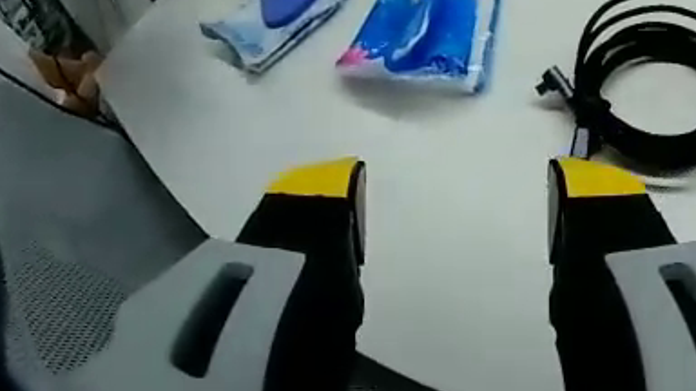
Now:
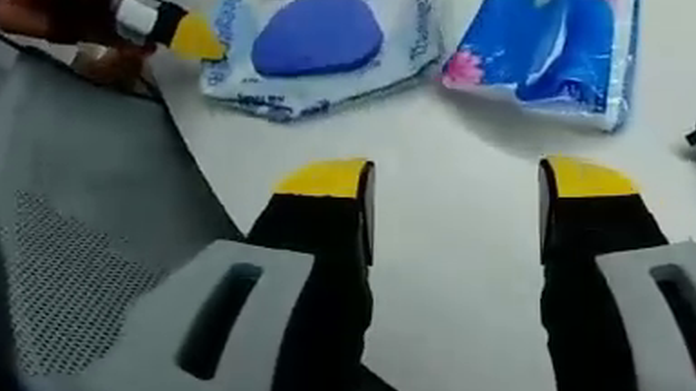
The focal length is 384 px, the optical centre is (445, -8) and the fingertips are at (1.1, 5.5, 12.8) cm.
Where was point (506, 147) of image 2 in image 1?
[390, 115]
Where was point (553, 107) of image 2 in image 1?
[420, 76]
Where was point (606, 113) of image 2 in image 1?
[466, 78]
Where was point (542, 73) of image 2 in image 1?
[409, 49]
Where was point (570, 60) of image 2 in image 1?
[437, 40]
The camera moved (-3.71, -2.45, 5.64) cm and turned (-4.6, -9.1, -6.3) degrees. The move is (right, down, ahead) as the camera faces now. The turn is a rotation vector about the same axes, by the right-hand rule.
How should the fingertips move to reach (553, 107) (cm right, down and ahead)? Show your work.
Match in image 1: (420, 76)
Lens distortion: too large to triangulate
Estimated depth ≈ 17.6 cm
Right of the camera ≈ 5.3 cm
Down from the camera ≈ 5.7 cm
Offset = (right, down, depth) − fingertips = (5.3, 5.7, 17.6) − (1.1, 5.5, 12.8) = (4.2, 0.2, 4.8) cm
Would the fingertips close on that exact spot? no
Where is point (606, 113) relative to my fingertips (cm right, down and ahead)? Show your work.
Match in image 1: (466, 78)
Lens distortion: too large to triangulate
Estimated depth ≈ 17.7 cm
Right of the camera ≈ 8.2 cm
Down from the camera ≈ 6.2 cm
Offset = (right, down, depth) − fingertips = (8.2, 6.2, 17.7) − (1.1, 5.5, 12.8) = (7.1, 0.7, 4.9) cm
Would the fingertips close on that exact spot? no
